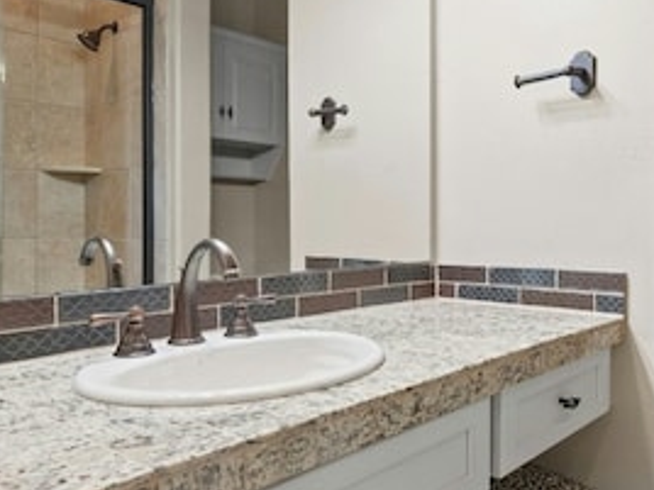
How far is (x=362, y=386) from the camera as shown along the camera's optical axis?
0.84 meters

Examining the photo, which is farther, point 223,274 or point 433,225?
point 433,225

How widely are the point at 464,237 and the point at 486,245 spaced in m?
0.07

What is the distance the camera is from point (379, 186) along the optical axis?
5.36 feet

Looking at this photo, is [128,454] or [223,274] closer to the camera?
[128,454]

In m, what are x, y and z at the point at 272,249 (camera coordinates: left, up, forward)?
(0.11, -0.01, 1.44)

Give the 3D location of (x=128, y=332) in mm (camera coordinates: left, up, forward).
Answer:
(302, -133, 1051)

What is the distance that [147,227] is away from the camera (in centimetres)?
122

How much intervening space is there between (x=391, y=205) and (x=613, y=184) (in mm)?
558

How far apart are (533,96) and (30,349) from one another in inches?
45.5

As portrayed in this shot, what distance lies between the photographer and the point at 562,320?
1.30 metres

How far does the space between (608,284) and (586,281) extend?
0.16 ft

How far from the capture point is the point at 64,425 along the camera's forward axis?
2.40 feet

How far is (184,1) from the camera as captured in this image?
1270mm

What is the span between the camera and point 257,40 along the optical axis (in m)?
1.43

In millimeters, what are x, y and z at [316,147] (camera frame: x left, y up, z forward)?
(16, 242, 1552)

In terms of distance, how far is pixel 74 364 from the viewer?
102 centimetres

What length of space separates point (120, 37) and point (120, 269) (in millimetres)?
415

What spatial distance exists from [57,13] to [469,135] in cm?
96

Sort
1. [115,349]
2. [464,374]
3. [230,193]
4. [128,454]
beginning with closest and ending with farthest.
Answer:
1. [128,454]
2. [464,374]
3. [115,349]
4. [230,193]

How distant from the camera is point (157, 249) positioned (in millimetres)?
1226

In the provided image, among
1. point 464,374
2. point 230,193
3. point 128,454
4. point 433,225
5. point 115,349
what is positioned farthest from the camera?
point 433,225

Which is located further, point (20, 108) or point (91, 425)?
point (20, 108)
